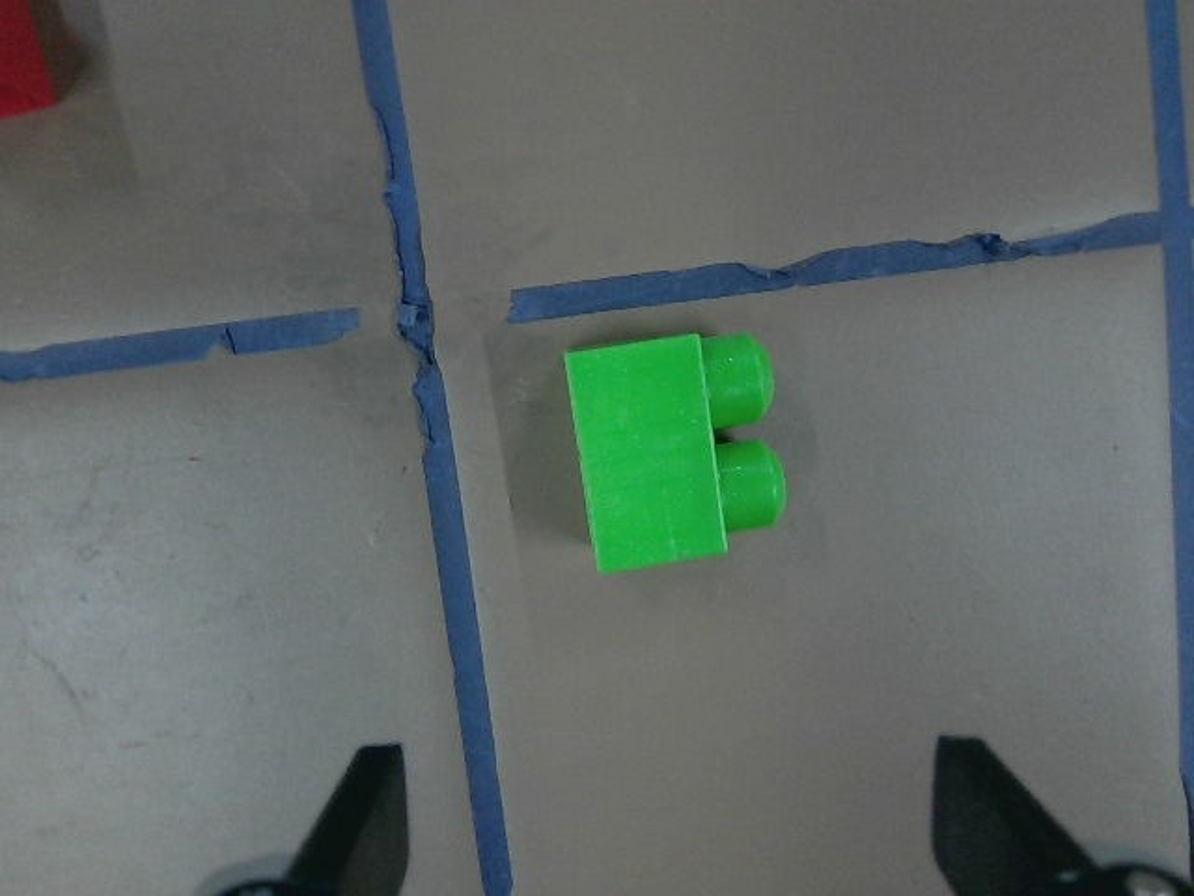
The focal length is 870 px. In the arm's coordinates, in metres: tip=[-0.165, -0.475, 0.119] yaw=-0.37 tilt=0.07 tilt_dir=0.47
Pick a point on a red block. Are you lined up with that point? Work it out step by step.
Red block: at (27, 88)
Spot straight below the gripper: (621, 607)
Offset right in the picture ≈ -0.163 m
Offset up in the picture ≈ 0.157 m
Picture right, in the arm's axes = (cos(yaw), sin(yaw)) = (cos(-0.37), sin(-0.37)) = (0.932, -0.362)
Picture up, in the arm's axes = (-sin(yaw), cos(yaw)) = (0.362, 0.932)
Move = offset right · picture right + offset up · picture up = -0.163 · (0.932, -0.362) + 0.157 · (0.362, 0.932) = (-0.095, 0.205) m
Goal = tip + move = (-0.165, -0.475) + (-0.095, 0.205) = (-0.260, -0.270) m
Length of the move = √((-0.095)² + 0.205²) = 0.226 m
Lined up (within 0.02 m)? 0.226 ≥ 0.02, so no
